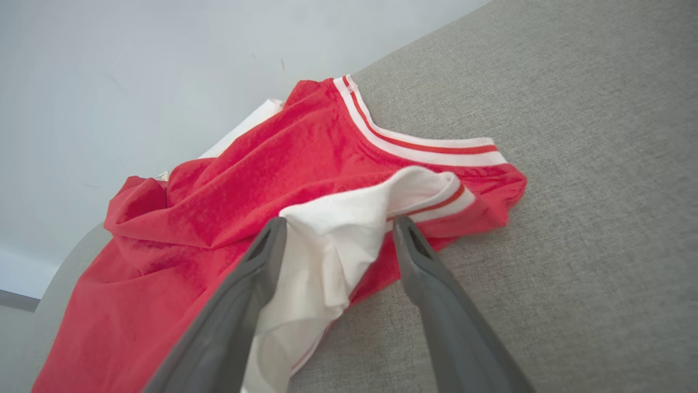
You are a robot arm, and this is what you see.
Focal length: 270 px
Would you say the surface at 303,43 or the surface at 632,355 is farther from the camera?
surface at 303,43
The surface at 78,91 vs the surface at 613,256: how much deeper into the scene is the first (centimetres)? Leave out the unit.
35.1
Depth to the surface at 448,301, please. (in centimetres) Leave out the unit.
7.2
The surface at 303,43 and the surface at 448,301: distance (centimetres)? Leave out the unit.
48.4
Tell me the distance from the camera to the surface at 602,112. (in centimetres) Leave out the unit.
13.5
